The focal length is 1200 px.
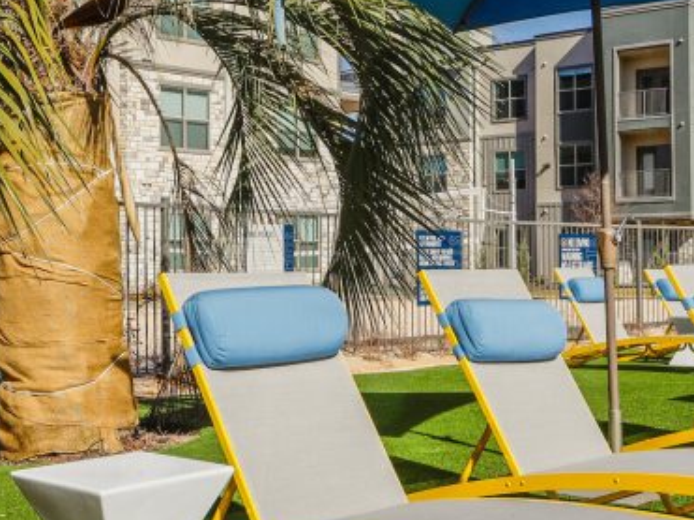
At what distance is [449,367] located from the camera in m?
13.2

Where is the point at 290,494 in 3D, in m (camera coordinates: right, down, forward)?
(-0.19, 0.79, 4.06)

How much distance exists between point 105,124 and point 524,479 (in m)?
3.74

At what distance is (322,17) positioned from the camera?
7391mm

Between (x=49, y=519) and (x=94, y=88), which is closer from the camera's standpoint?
(x=49, y=519)

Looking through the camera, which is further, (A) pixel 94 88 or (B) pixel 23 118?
(A) pixel 94 88

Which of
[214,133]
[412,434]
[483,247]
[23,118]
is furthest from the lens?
[214,133]

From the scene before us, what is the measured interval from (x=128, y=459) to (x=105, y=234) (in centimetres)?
352

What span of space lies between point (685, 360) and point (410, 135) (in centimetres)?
579

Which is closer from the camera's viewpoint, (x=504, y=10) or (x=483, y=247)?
(x=504, y=10)

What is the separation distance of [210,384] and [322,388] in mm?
505

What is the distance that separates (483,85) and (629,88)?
106 feet

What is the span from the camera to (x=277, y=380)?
14.6 ft

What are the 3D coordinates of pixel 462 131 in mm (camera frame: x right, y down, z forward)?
(750, -823, 7704)

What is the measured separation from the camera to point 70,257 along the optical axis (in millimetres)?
6912

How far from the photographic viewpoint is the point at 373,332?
337 inches

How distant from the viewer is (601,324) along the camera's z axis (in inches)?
500

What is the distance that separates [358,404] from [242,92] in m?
3.62

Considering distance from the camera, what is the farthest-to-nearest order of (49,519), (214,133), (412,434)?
(214,133) > (412,434) > (49,519)

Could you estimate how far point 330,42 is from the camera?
7414mm

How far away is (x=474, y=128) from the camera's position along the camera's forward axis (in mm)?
7674

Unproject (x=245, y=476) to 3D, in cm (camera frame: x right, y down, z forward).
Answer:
(-33, 72, 402)

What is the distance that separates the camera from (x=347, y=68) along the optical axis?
8.15 m
